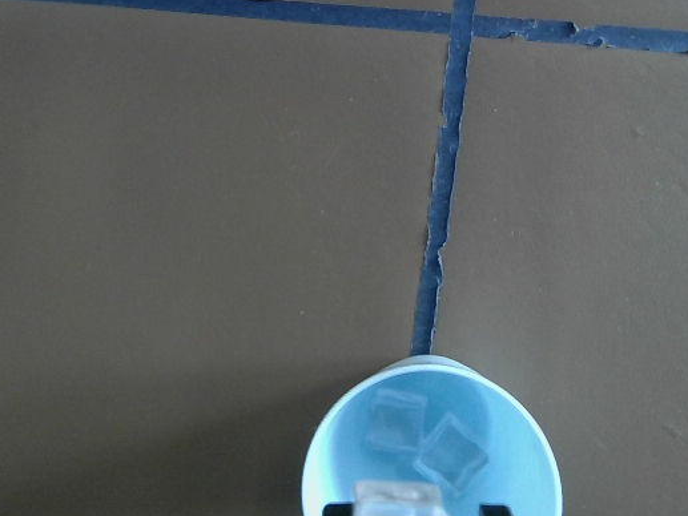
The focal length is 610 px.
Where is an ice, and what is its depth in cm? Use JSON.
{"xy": [451, 456], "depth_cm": 25.3}
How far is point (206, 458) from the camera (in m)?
0.275
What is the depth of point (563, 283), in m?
0.263
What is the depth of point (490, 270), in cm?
26.7
